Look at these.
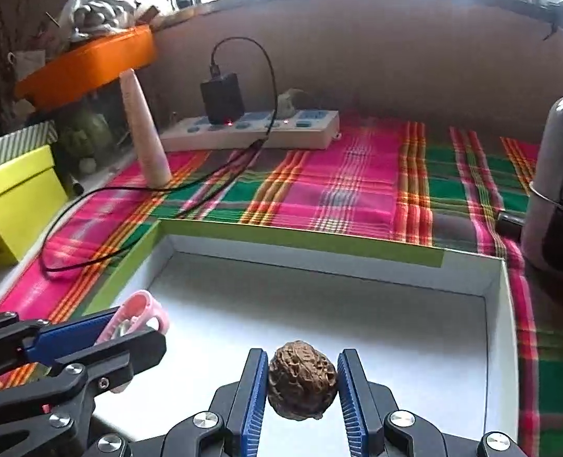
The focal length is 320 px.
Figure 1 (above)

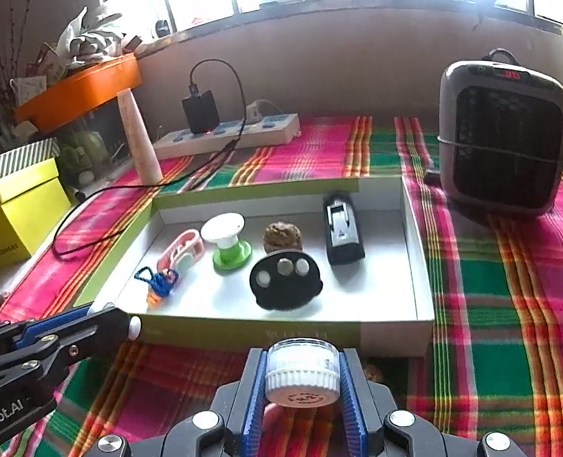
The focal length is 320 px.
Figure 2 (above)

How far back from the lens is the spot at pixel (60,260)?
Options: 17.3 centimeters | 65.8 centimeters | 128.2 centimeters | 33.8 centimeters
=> 33.8 centimeters
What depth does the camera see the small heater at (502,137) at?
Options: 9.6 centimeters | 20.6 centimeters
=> 20.6 centimeters
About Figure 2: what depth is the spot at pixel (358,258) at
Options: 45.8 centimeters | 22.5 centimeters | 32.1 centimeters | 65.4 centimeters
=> 22.5 centimeters
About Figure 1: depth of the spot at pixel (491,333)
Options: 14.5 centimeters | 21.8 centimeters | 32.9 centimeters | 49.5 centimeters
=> 14.5 centimeters
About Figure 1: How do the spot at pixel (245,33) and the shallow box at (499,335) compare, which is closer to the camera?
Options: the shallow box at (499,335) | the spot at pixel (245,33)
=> the shallow box at (499,335)
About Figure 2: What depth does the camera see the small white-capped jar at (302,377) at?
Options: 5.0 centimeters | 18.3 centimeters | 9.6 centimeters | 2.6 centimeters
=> 9.6 centimeters
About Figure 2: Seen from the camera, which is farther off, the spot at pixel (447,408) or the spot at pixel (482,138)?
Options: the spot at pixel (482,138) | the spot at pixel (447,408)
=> the spot at pixel (482,138)
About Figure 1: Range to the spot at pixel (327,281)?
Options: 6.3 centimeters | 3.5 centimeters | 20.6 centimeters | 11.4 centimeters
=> 20.6 centimeters
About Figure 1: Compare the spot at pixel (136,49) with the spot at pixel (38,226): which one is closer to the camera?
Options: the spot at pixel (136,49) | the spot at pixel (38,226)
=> the spot at pixel (38,226)
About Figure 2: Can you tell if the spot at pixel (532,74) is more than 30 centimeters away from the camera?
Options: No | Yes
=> No
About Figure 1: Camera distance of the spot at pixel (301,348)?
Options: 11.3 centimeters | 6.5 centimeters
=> 11.3 centimeters
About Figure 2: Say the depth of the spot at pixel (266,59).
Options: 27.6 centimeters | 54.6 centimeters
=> 54.6 centimeters
